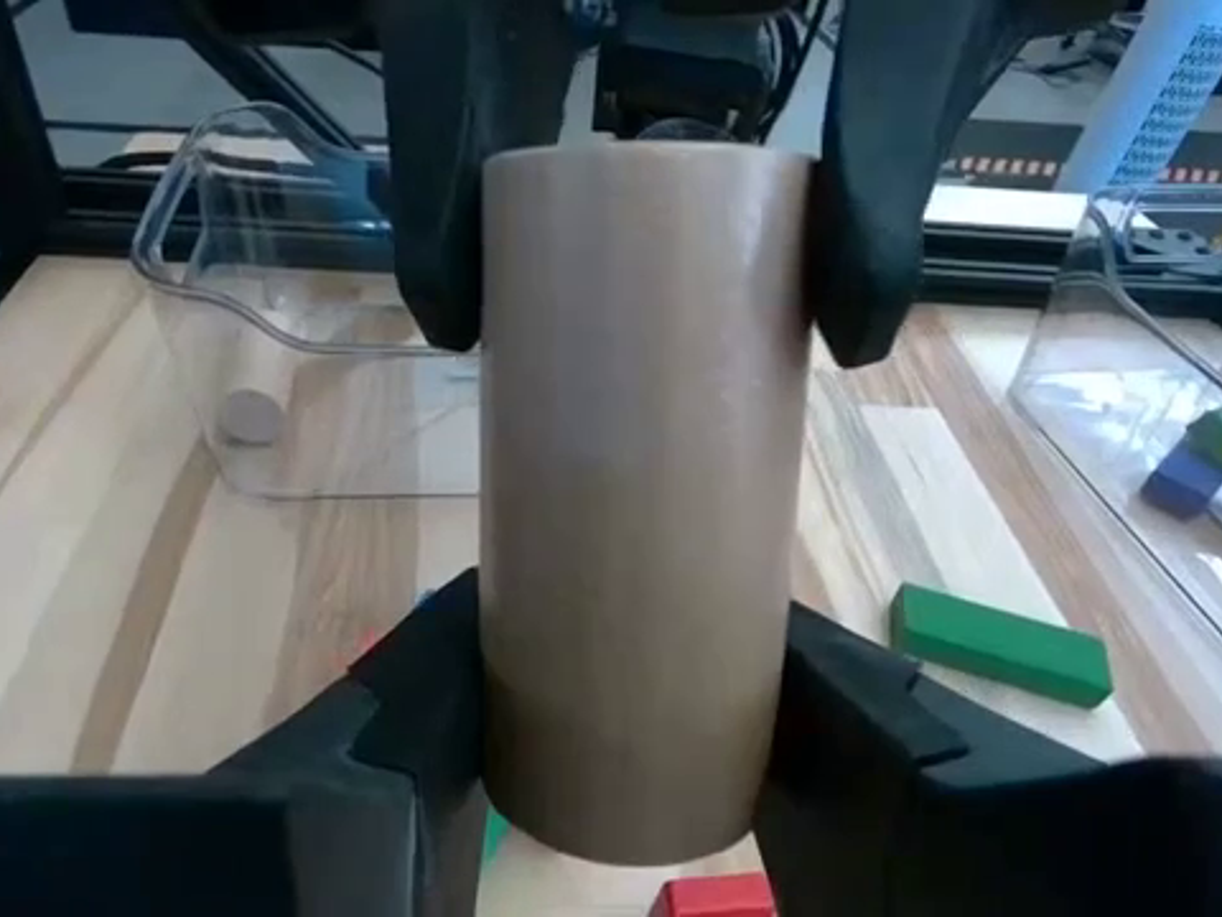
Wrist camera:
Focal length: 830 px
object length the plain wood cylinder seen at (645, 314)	0.06 meters.
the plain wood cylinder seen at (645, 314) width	0.03 meters.
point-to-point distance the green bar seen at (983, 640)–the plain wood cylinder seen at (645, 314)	0.30 meters.
